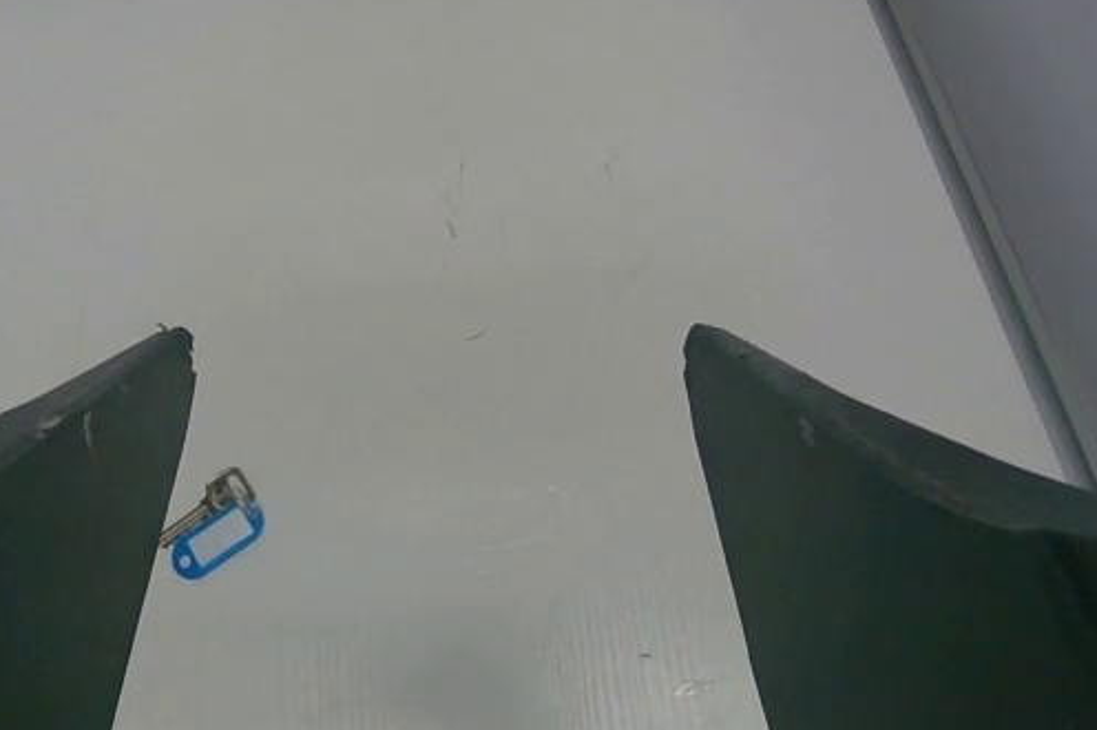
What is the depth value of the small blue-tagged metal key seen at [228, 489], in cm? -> 43.4 centimetres
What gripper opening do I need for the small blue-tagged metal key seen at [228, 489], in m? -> 0.031 metres
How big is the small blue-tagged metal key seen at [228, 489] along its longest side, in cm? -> 4.8 centimetres
